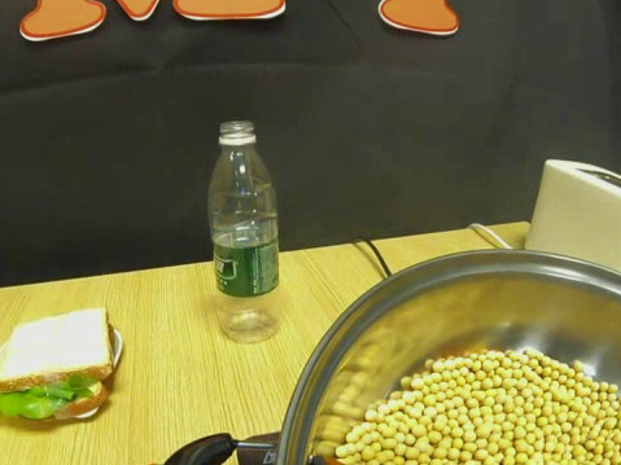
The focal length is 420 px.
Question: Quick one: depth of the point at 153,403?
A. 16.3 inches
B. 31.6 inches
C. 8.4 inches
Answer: C

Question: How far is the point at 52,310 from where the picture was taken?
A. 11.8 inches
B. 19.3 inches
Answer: A

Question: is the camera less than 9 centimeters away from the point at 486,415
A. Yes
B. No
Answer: B

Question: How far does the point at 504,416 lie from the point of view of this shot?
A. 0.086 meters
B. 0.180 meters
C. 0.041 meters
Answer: B

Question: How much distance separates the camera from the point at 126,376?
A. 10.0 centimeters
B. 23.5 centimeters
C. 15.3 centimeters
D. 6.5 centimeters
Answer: B

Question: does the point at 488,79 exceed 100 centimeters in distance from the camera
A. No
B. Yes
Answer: A

